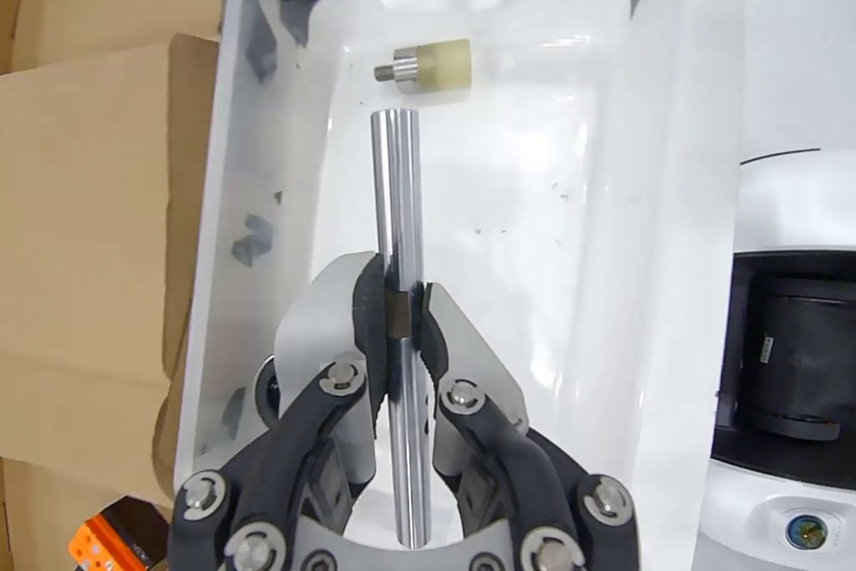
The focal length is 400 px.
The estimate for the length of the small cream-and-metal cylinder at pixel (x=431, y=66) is 0.060 m.
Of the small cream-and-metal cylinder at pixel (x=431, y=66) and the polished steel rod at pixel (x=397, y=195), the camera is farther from the small cream-and-metal cylinder.
